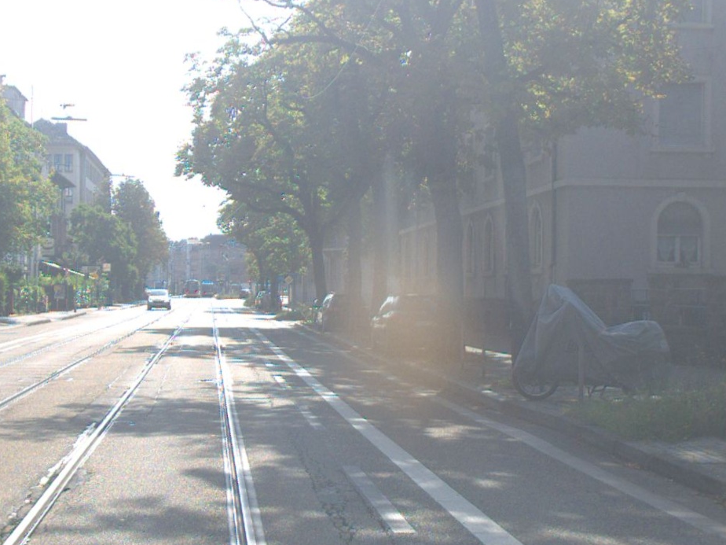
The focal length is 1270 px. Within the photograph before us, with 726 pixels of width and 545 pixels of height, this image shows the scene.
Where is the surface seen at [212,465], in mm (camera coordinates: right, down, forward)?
(-1305, 1594, 10914)

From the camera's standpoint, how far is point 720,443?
12.4 meters

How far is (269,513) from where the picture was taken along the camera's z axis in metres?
8.85

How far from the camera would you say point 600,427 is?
44.6ft

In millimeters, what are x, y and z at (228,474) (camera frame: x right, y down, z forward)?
(-1122, 1600, 10494)

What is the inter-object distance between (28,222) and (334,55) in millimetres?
36903

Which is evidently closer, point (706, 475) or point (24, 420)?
point (706, 475)

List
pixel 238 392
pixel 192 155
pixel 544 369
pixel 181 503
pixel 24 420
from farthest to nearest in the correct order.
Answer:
pixel 192 155, pixel 238 392, pixel 544 369, pixel 24 420, pixel 181 503

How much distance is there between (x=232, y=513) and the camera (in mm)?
8648

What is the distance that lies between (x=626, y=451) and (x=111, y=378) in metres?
11.0

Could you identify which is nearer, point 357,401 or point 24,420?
point 24,420

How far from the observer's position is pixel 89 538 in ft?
25.3

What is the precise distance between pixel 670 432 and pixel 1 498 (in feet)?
22.3

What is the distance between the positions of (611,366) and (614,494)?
7068mm

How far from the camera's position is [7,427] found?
13.8 meters

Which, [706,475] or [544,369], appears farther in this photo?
[544,369]

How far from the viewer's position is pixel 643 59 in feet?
75.2

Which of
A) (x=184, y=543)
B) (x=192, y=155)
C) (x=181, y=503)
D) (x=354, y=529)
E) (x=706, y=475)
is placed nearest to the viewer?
(x=184, y=543)

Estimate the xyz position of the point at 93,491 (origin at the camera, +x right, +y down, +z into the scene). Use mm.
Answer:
(-2053, 1587, 9542)

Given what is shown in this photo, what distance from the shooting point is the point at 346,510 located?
9.03 m

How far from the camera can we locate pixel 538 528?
28.2 feet

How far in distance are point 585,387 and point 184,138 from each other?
4120cm

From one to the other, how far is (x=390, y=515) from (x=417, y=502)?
0.81 metres
